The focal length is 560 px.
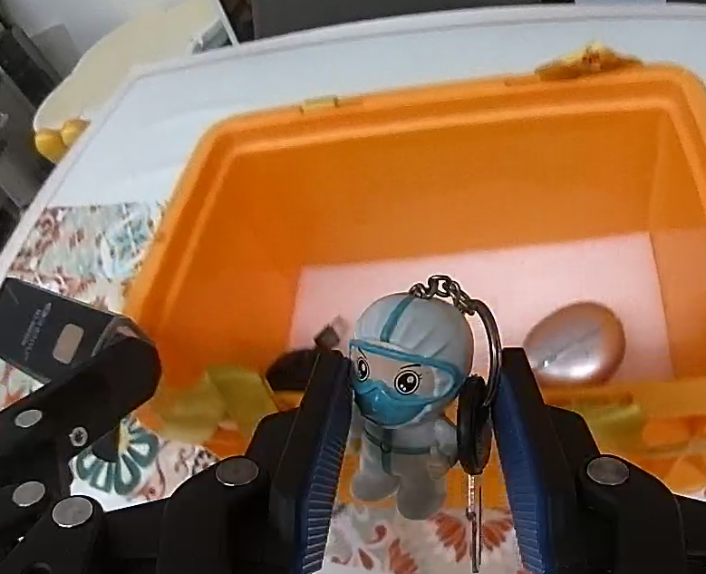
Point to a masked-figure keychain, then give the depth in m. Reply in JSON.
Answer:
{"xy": [408, 398], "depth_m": 0.109}

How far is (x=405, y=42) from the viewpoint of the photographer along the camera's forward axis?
0.60 metres

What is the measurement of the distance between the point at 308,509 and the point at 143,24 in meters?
1.91

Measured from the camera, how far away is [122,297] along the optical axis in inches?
19.49

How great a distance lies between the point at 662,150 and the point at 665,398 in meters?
0.18

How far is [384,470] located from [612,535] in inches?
2.37

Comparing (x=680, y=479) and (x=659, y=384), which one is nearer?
(x=659, y=384)

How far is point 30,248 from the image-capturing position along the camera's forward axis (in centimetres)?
60.1

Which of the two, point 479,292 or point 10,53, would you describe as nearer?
point 479,292

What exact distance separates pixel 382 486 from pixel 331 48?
616 millimetres

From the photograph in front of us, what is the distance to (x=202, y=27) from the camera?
1430 mm

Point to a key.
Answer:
[476,493]

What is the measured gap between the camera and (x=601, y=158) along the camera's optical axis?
11.55 inches

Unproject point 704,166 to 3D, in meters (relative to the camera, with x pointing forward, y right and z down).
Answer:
(0.216, 0.161, -0.053)

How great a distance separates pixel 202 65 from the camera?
2.380 ft

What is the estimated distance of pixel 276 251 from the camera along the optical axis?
0.39 m

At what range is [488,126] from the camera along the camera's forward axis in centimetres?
29.0

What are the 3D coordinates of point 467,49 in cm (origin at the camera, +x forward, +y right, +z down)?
(55.5, 12.0, -25.5)

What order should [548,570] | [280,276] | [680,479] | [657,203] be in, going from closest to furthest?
[548,570]
[680,479]
[657,203]
[280,276]
